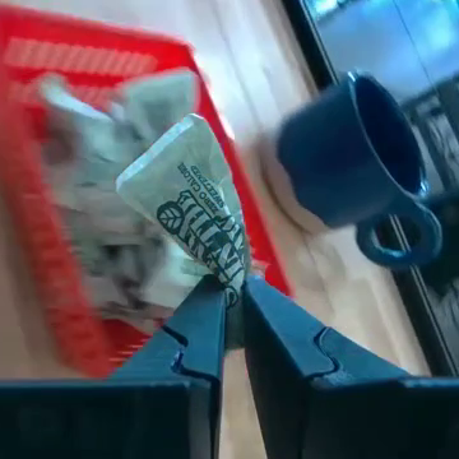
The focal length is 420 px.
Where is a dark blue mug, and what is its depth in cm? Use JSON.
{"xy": [344, 167], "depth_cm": 28.0}
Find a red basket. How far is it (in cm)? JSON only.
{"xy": [38, 42], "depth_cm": 17.2}
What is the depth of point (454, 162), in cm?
273.5
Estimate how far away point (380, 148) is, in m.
0.348
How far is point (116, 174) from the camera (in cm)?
18.3
